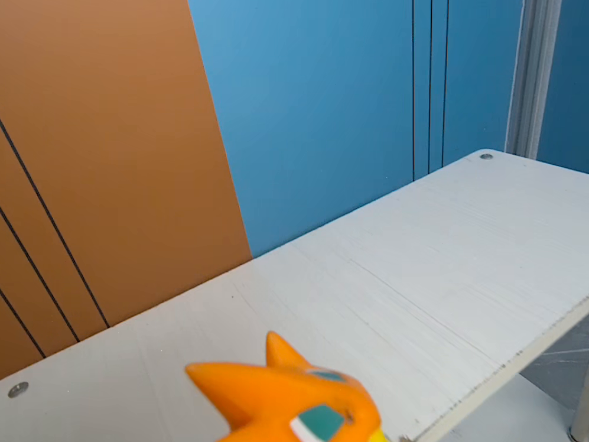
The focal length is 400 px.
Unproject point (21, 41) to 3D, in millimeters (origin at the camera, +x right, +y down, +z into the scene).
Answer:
(-241, -148, 377)

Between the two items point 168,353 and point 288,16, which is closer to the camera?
point 168,353

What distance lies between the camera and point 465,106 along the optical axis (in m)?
0.71

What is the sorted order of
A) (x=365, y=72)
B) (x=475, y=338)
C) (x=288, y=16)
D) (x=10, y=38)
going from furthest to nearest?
(x=365, y=72)
(x=288, y=16)
(x=10, y=38)
(x=475, y=338)

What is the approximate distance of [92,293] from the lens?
479 mm

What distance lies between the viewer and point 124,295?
0.50m

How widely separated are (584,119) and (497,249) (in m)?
0.57

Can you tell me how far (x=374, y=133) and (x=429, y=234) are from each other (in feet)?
1.06

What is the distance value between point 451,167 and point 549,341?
236mm

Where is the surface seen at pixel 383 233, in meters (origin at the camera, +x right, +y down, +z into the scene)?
(0.078, 0.011, 0.344)

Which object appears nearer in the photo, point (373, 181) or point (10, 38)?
point (10, 38)

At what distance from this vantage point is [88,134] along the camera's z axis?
0.43 m

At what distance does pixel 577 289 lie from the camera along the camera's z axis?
0.25m

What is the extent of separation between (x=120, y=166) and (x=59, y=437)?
0.29 meters

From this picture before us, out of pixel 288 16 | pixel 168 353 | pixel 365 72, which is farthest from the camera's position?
pixel 365 72

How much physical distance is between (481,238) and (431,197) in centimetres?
8.0

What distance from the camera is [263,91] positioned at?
0.51 metres

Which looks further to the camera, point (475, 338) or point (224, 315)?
point (224, 315)

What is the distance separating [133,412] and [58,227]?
0.917 feet

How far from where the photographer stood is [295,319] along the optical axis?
0.896 feet

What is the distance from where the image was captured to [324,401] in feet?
0.25

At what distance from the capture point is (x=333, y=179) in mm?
609

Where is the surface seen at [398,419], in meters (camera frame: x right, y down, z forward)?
(0.054, 0.096, 0.195)
